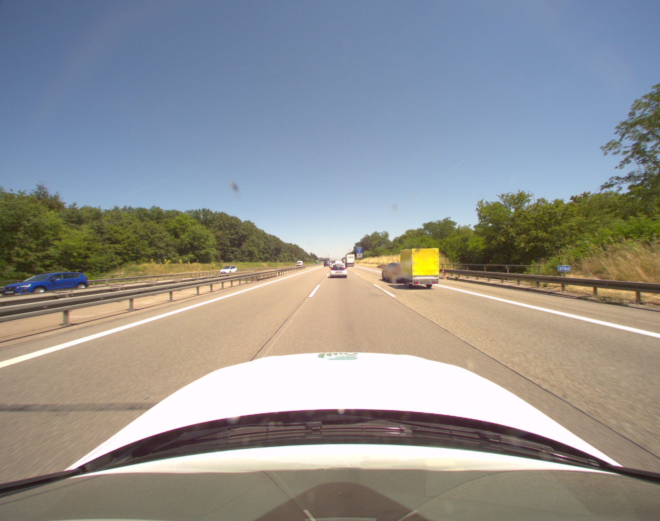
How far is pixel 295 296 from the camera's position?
11087 millimetres

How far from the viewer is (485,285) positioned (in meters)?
15.3

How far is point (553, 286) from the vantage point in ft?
39.6

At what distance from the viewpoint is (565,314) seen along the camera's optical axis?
23.6ft

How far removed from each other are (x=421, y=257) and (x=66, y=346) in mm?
12306

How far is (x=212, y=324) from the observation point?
6.19 m

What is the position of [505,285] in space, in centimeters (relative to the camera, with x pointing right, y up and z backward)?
(976, -151, -1408)

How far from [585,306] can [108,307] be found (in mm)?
16401

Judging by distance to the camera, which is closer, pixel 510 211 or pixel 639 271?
pixel 639 271

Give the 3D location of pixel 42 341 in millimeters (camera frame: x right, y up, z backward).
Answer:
(-5961, -1659, -5042)

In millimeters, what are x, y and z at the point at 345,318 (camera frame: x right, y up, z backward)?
(299, -1580, -6633)

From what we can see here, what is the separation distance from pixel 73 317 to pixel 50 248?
49.9 metres

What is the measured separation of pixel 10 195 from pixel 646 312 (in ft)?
194

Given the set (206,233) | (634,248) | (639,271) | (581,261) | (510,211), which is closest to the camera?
(639,271)

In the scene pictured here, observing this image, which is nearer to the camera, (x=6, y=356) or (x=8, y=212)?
(x=6, y=356)

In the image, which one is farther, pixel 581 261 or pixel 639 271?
pixel 581 261

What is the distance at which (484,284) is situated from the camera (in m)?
15.9

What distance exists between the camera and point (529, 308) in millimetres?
7791

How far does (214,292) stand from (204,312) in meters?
5.70

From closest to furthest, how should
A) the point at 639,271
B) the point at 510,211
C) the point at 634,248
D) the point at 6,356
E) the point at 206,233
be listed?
the point at 6,356, the point at 639,271, the point at 634,248, the point at 510,211, the point at 206,233

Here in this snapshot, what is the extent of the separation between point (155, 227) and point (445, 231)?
66524 mm

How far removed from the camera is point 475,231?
3311cm

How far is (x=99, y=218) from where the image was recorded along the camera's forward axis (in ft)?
159
